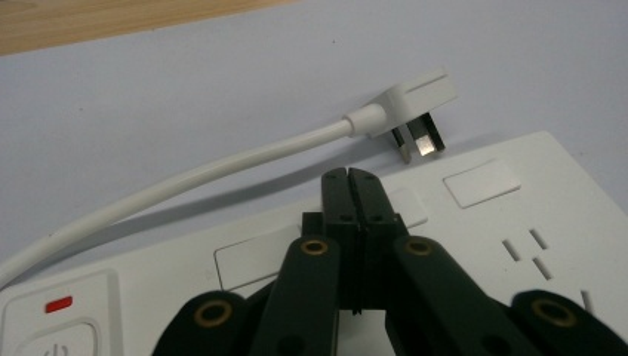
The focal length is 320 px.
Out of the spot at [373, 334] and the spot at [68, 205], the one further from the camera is the spot at [68, 205].
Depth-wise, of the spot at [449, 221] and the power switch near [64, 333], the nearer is the power switch near [64, 333].
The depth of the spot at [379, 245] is 78 mm.
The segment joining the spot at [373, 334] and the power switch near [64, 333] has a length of 84 mm.
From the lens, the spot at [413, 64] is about 199 mm away.
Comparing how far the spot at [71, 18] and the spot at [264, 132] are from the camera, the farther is the spot at [71, 18].
